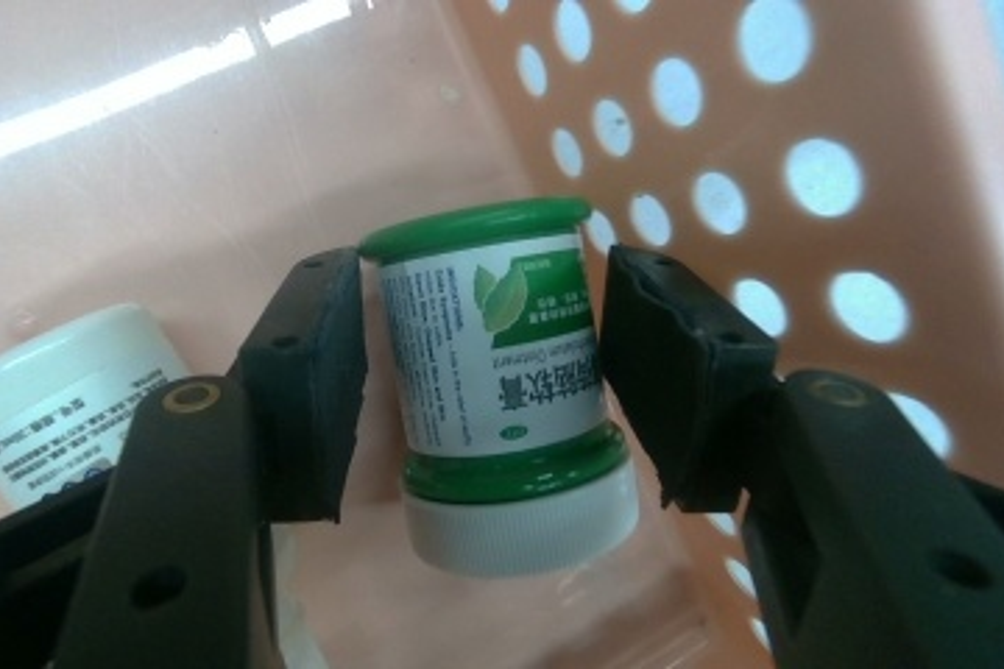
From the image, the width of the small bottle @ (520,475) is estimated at 0.031 m.
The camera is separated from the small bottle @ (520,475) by 0.088 m.
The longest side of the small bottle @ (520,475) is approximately 0.052 m.
